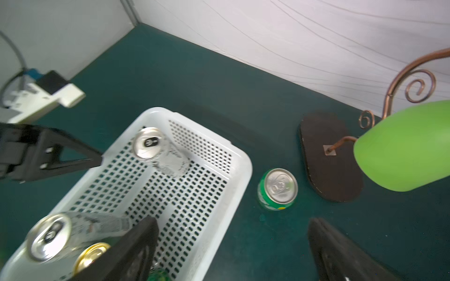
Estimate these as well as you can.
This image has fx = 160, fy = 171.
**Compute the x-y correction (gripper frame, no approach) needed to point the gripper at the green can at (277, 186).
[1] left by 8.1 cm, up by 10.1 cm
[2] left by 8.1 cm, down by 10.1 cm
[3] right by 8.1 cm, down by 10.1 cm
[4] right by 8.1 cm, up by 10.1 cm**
[3]

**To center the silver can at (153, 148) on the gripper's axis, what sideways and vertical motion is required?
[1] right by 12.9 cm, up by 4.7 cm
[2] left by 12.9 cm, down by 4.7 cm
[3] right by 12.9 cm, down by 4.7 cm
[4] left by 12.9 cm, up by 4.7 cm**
[2]

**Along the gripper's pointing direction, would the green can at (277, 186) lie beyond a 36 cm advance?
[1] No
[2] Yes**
[1]

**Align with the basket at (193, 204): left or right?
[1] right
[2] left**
[2]

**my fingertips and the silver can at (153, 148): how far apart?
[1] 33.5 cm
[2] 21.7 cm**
[2]

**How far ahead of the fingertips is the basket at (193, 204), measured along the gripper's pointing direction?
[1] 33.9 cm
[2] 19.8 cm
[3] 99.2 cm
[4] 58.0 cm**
[2]

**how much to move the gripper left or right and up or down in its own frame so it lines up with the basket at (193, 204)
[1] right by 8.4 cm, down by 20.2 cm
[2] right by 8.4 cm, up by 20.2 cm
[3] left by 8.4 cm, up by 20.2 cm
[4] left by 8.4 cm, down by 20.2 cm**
[4]

